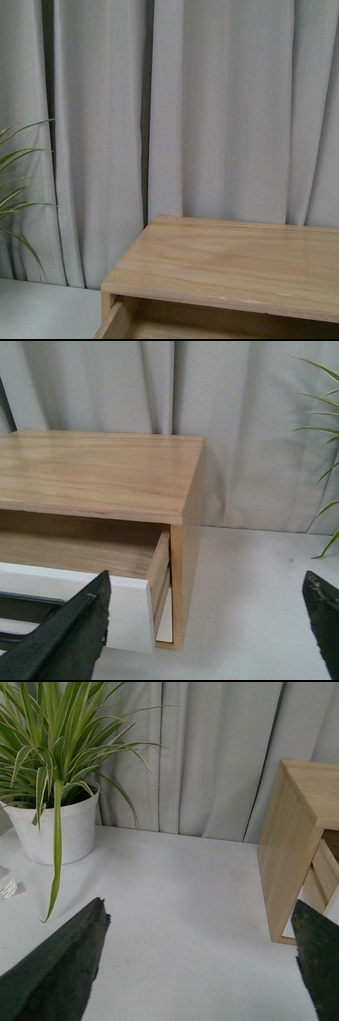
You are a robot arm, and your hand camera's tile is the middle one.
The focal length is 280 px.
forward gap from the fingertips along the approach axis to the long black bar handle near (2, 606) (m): 0.085
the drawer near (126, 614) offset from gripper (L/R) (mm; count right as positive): -48
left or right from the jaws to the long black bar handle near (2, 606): left
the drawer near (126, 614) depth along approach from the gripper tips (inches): 2.9
